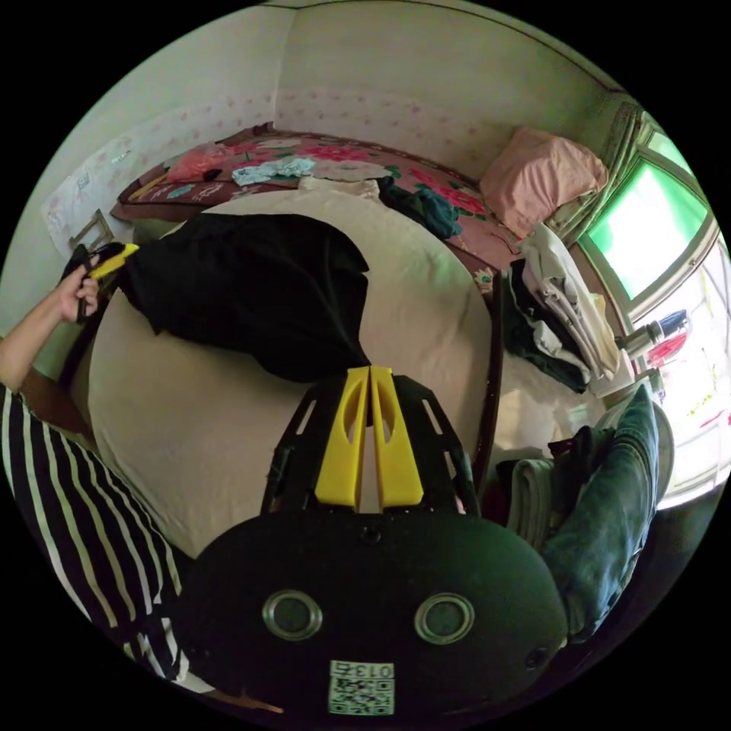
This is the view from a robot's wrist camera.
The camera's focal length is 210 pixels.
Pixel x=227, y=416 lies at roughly 13.5in from the camera.
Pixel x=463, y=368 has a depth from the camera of 18.6in.
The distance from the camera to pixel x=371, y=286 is 20.1in.
